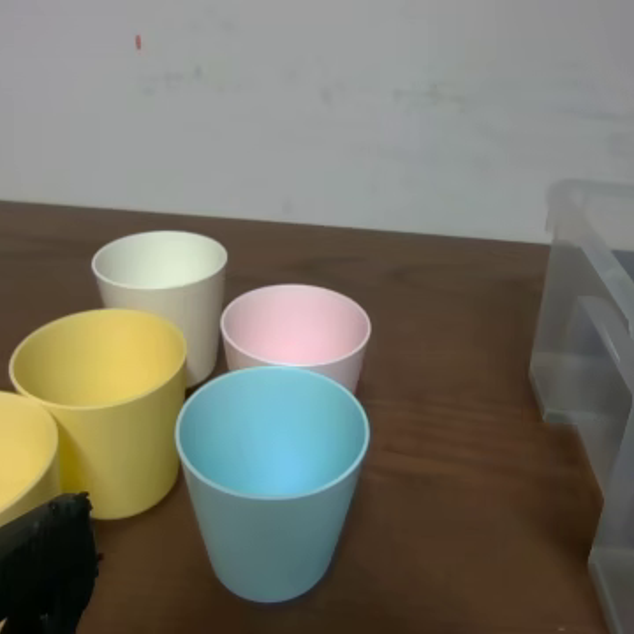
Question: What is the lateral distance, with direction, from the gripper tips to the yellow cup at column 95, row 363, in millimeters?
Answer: Left by 135 mm.

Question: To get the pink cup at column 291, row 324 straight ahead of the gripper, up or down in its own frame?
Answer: Down.

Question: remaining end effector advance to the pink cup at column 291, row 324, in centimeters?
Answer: 22.8 cm.

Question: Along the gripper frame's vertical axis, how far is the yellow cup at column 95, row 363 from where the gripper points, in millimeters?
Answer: Down by 79 mm.

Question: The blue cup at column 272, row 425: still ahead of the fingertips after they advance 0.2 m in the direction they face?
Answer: No.

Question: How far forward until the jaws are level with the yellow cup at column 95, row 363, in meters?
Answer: 0.184 m.

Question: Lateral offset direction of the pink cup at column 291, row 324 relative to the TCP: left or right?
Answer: Left.

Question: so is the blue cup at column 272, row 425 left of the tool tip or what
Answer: Yes.

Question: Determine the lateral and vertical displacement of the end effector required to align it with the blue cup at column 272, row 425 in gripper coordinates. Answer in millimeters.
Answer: Left by 40 mm / down by 93 mm.

